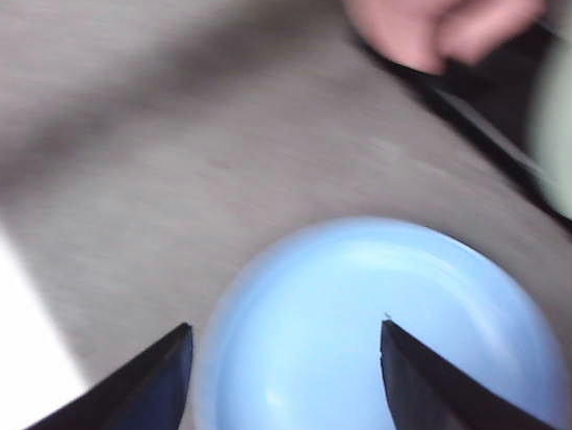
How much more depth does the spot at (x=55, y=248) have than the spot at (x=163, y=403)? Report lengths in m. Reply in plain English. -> The additional distance from the camera to the spot at (x=55, y=248), beyond the spot at (x=163, y=403), is 0.239 meters.
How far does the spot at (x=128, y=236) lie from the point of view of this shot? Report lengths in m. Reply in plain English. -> Relative to the camera, the spot at (x=128, y=236) sits at a depth of 0.337 meters.
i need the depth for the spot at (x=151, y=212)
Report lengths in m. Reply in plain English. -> The distance between the lens and the spot at (x=151, y=212) is 0.344 meters.
